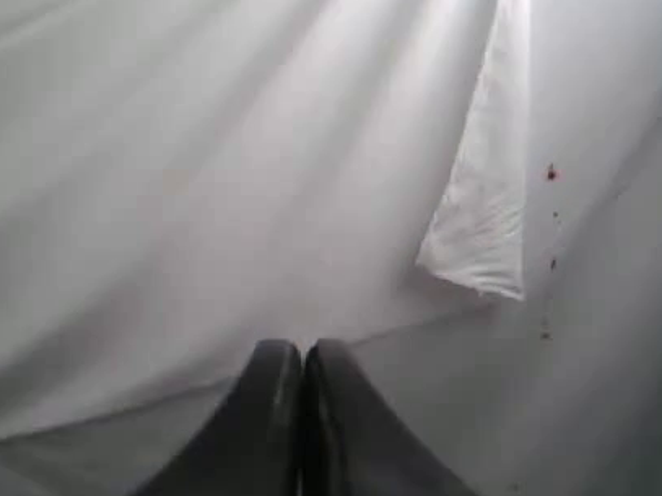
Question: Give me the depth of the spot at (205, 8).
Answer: The depth is 41.6 in.

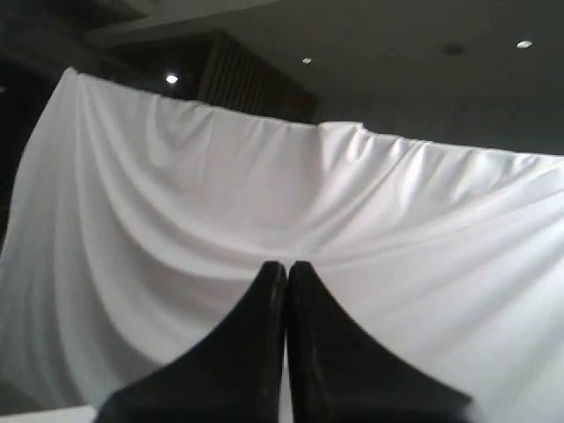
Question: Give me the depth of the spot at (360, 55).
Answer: The depth is 131.3 in.

